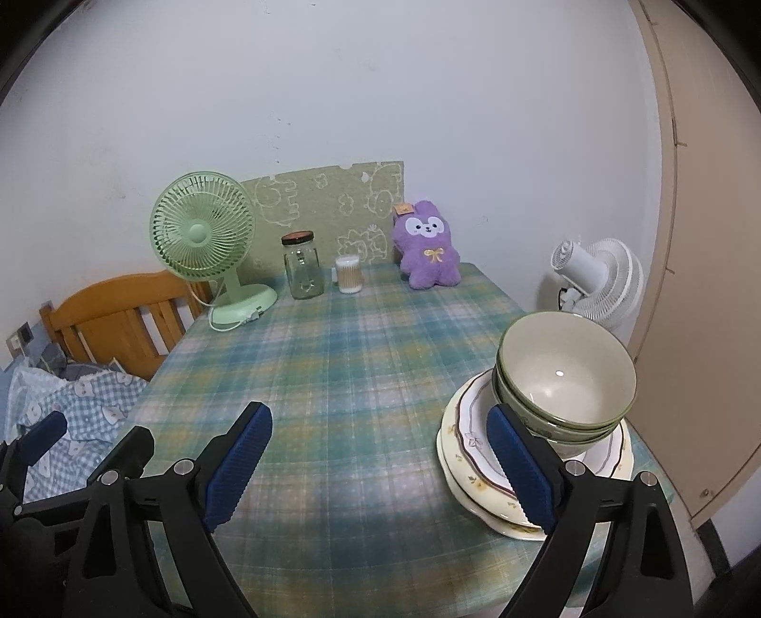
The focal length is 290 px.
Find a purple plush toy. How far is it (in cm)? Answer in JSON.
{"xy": [421, 235], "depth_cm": 61.4}
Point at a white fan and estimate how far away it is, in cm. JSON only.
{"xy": [603, 273], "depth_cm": 59.9}
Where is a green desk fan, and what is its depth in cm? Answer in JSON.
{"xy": [202, 219], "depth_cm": 41.8}
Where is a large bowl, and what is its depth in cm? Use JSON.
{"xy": [564, 365], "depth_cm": 23.1}
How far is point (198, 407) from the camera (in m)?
0.353
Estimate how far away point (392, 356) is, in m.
0.431
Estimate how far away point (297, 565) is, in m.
0.179
